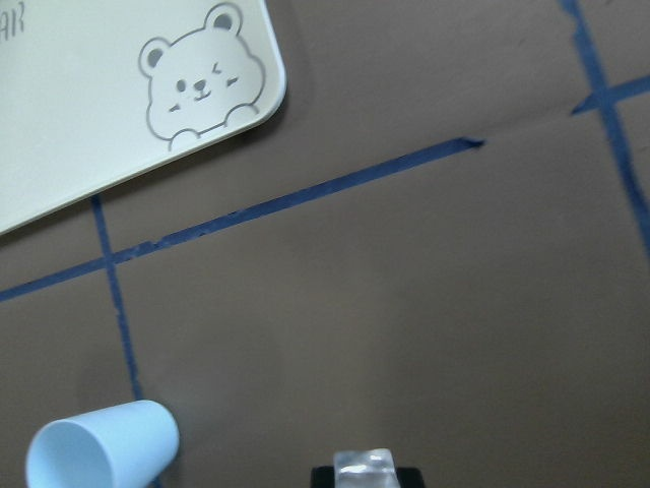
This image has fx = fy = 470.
| lens-to-surface at <375, 165> distance | 33.3cm |
| the surface at <106, 90> / the surface at <375, 165> distance | 25.1cm |
| the surface at <375, 433> camera distance | 32.9cm |
| the surface at <484, 320> camera depth | 30.8cm |
